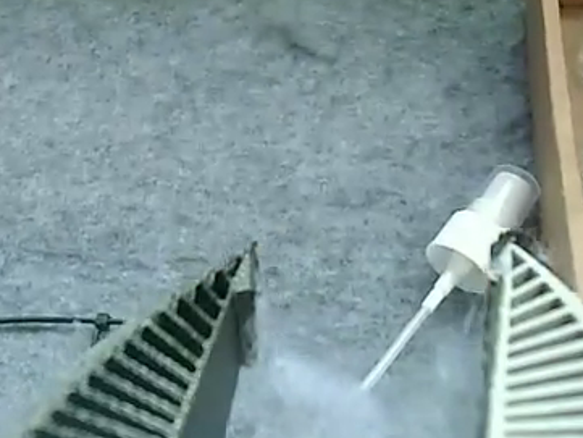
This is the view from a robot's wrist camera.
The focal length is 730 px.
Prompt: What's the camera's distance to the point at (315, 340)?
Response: Roughly 0.243 meters from the viewpoint.

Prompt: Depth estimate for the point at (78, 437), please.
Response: Close to 0.090 meters.

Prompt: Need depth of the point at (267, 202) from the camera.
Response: 0.270 meters, roughly.

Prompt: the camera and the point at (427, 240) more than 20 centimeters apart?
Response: Yes.

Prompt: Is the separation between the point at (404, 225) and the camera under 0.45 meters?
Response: Yes.

